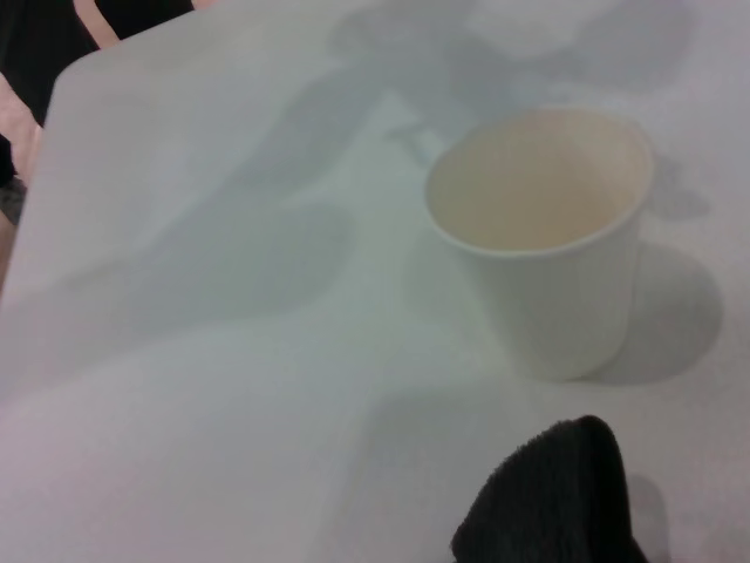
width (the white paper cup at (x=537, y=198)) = 2.7 inches.
